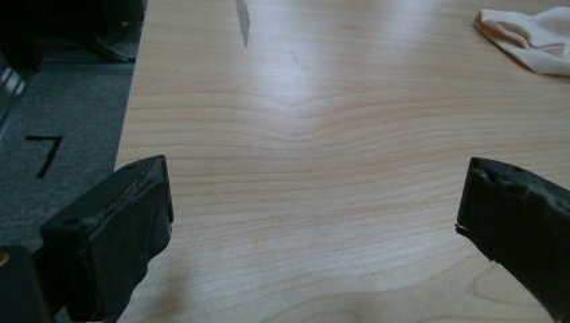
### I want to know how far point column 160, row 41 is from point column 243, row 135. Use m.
0.101

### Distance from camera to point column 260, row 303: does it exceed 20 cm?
No

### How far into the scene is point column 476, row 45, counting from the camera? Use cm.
28.1

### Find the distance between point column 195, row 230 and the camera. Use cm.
11.7

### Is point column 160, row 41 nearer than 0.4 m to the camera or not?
Yes

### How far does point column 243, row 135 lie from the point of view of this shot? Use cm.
15.4

